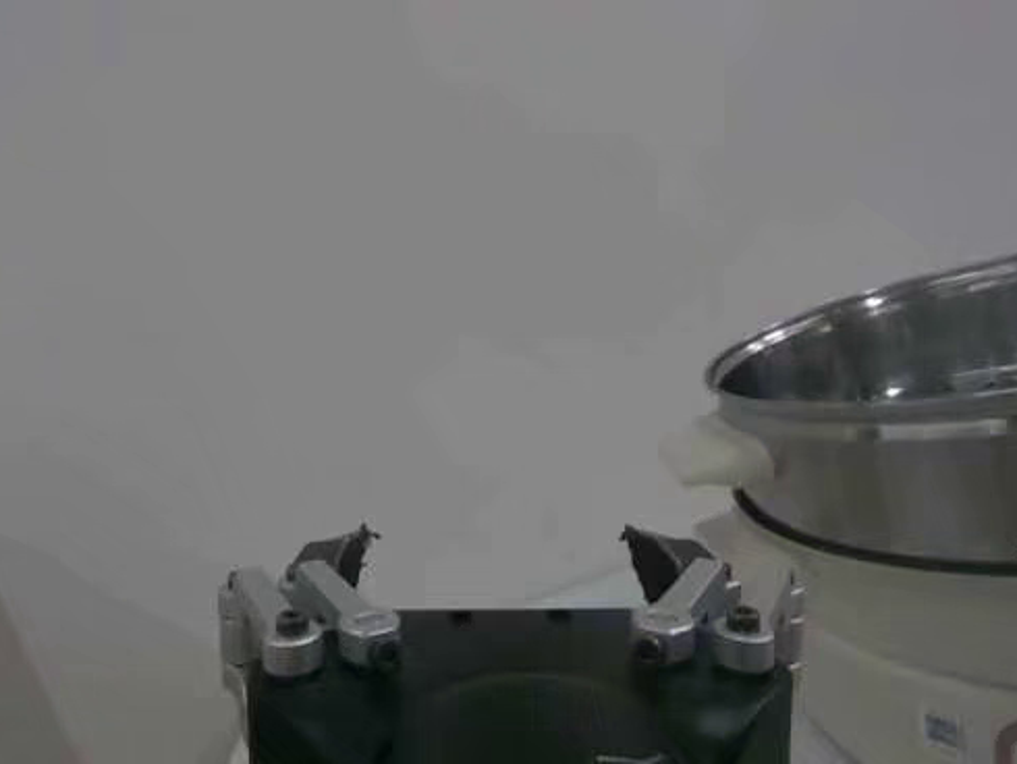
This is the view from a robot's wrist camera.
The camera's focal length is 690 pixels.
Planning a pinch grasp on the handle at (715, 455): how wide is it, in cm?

5.5 cm.

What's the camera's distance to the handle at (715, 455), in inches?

13.5 in.

